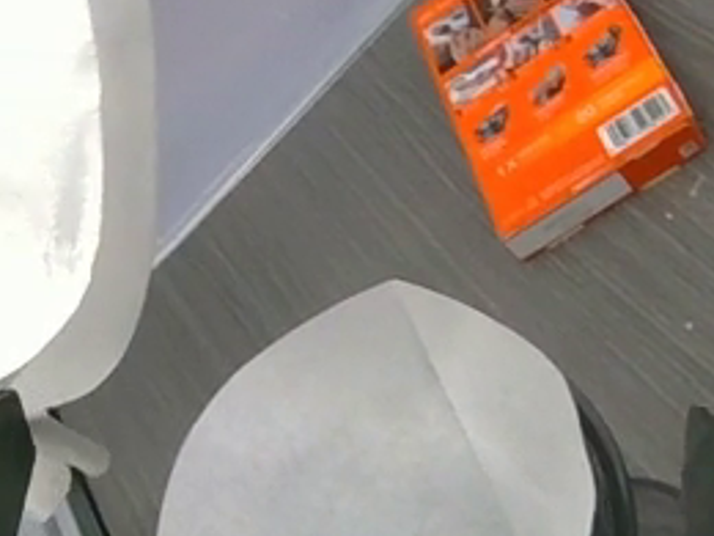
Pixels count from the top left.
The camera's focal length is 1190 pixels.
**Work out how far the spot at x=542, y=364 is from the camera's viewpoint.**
around 23.7 cm

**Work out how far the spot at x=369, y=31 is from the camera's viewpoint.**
around 72.9 cm

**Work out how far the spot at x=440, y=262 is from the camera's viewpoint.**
around 58.5 cm

